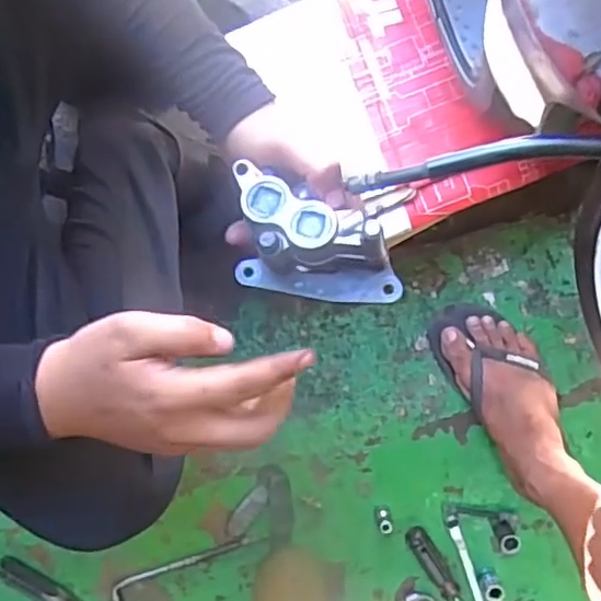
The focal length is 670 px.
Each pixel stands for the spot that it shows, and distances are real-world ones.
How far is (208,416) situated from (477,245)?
0.581 m

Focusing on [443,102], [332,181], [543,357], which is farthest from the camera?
[543,357]

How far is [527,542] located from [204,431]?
0.655 metres

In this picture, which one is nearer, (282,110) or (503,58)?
(503,58)

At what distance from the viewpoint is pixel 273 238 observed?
1.365 feet

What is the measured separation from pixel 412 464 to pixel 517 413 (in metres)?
0.157

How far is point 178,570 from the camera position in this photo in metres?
0.880

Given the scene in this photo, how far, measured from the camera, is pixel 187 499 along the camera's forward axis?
34.01 inches

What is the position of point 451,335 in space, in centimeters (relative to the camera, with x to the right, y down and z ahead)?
(18.7, 4.3, 82.2)

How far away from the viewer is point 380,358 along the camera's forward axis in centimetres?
86.1

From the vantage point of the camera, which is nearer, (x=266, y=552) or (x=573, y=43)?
(x=573, y=43)

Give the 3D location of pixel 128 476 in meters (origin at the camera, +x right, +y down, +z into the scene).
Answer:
(-0.140, 0.143, 0.546)

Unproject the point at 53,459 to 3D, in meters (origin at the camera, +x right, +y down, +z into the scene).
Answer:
(-0.198, 0.127, 0.540)

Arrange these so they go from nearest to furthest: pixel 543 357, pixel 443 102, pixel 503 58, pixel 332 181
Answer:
pixel 332 181
pixel 503 58
pixel 443 102
pixel 543 357

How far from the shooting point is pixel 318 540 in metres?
0.859

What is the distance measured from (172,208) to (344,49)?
0.256m

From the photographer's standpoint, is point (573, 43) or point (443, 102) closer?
point (573, 43)

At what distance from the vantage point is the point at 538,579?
0.904 meters

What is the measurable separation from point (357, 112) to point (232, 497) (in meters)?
0.502

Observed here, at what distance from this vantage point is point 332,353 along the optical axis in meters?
0.863

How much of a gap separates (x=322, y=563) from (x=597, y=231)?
53.5cm

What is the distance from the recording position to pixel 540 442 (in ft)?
2.475

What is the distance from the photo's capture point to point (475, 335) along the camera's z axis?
0.822 metres
